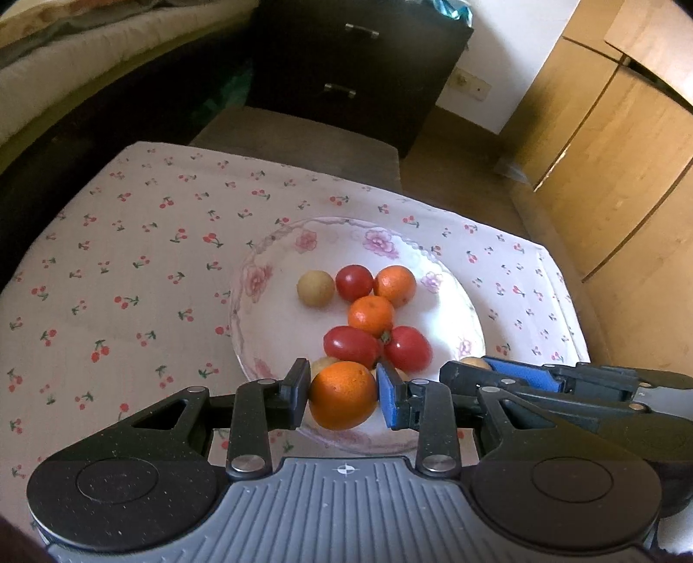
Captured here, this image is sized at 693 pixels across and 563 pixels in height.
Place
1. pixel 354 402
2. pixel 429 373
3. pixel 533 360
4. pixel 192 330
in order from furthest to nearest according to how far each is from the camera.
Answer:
pixel 533 360 > pixel 429 373 > pixel 192 330 > pixel 354 402

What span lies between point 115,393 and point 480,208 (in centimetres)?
108.7

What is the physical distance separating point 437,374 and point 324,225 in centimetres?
14.6

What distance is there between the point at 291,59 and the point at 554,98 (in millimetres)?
934

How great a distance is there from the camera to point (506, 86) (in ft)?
3.382

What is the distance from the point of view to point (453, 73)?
1039mm

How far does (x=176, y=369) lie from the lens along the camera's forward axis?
0.182m

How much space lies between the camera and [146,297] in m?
0.202

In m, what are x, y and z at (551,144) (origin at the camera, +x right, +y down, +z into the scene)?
(0.724, -0.520, 0.882)

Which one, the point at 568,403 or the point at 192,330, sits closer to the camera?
the point at 568,403

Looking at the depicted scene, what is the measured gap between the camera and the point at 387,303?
0.230 metres

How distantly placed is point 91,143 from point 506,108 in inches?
57.17

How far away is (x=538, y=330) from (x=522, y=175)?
99.3 centimetres

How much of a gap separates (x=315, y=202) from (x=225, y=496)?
11.71 inches

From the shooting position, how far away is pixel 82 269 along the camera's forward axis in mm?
191

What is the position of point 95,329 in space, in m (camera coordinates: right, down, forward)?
(-0.171, 0.025, 0.172)

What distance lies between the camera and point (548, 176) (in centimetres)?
89.3

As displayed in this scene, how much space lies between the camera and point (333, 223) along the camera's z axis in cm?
25.9

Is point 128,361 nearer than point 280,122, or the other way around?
point 128,361

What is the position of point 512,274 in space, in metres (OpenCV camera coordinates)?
(0.197, -0.021, 0.348)

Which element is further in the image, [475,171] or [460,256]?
[475,171]

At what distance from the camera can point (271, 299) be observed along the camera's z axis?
0.730ft

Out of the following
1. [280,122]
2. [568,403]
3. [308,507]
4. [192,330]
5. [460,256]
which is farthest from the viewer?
[280,122]
